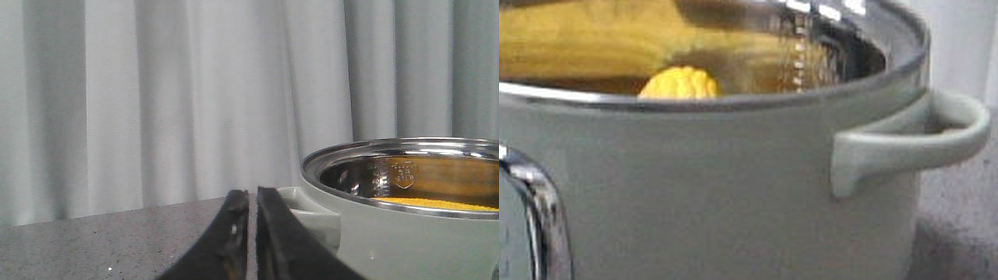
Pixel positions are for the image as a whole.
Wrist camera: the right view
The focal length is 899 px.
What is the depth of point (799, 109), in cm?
28.8
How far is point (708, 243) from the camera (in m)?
0.30
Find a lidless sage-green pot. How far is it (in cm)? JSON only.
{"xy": [691, 253], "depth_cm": 29.7}
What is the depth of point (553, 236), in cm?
28.8
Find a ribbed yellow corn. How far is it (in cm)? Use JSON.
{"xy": [676, 81], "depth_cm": 45.2}
